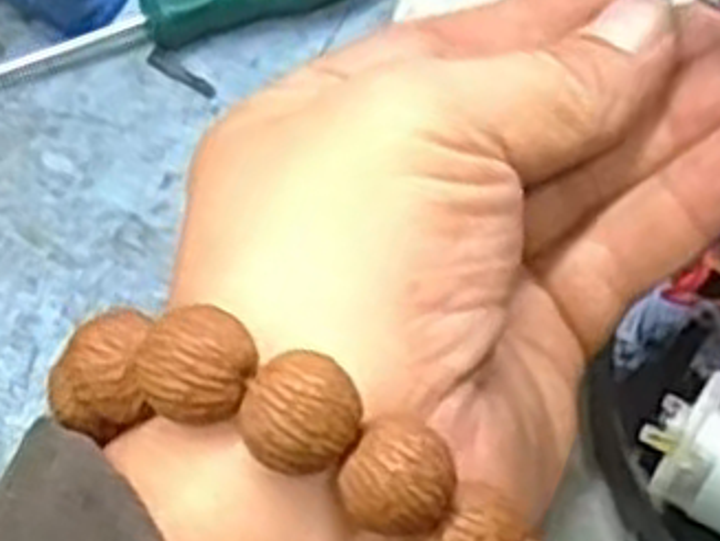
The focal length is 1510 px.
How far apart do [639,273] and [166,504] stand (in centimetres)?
11.5

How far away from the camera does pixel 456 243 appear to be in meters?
0.256

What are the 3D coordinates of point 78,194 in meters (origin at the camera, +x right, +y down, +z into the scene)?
(-0.073, -0.020, 0.388)

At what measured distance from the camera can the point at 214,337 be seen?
0.230 m

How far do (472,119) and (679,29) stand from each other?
0.058m

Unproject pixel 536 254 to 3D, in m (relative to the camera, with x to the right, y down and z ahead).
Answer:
(0.034, -0.003, 0.307)

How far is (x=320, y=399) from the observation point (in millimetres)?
224

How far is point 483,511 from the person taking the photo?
0.774 feet

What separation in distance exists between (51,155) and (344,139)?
0.501 ft

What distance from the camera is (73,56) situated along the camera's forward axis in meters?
0.405

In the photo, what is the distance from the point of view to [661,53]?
29.8cm

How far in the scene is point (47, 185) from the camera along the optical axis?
0.388 meters

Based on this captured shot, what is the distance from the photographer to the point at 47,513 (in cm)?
22.6

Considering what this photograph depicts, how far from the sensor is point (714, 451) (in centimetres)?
29.7

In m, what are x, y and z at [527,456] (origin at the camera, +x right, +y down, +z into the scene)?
(0.028, 0.032, 0.263)
